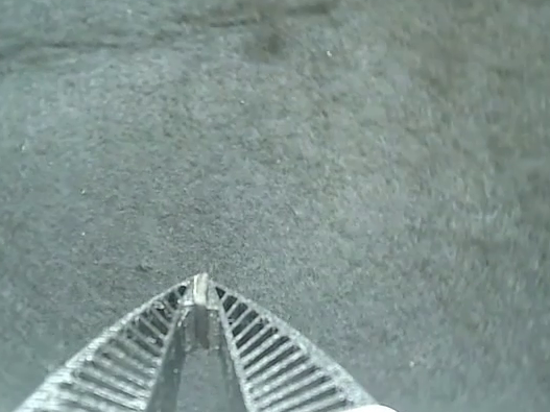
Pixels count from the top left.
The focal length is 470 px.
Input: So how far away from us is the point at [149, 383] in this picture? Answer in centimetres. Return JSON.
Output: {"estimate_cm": 8.6}
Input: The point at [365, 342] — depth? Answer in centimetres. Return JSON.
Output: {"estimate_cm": 14.5}
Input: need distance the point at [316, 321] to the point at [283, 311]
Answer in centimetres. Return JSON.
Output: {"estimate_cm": 1.1}
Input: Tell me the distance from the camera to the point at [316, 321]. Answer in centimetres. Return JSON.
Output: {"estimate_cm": 14.6}
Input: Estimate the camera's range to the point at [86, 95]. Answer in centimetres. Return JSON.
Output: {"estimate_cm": 16.0}
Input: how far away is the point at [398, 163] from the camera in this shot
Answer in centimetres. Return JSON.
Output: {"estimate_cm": 15.9}
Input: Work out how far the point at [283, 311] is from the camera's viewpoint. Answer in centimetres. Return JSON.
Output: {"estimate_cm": 14.7}
